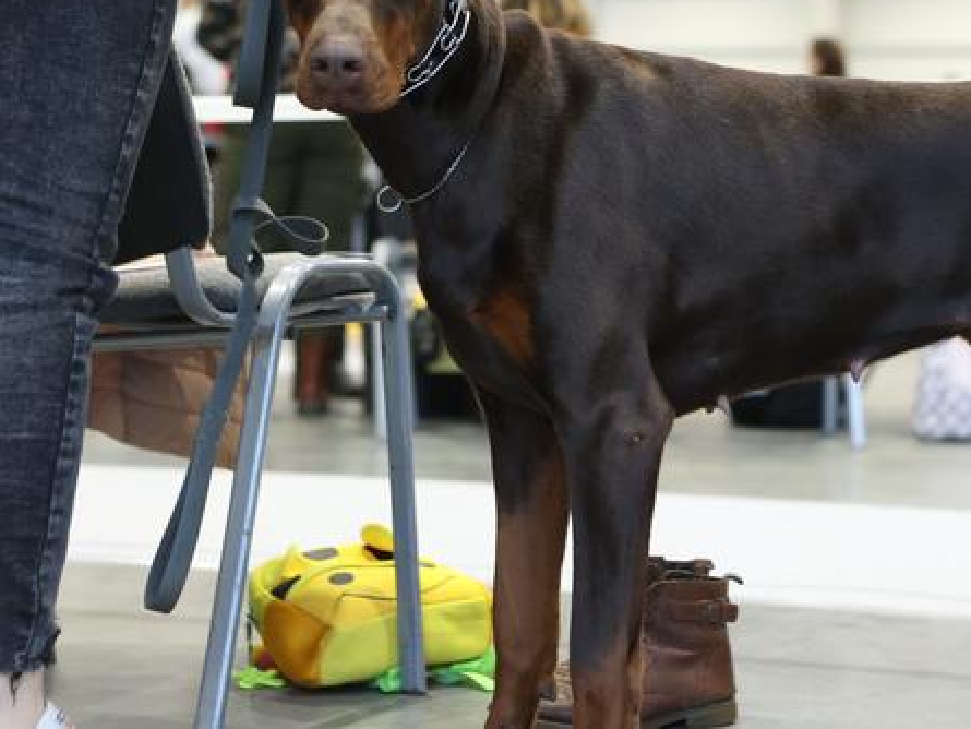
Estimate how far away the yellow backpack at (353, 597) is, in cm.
286.1
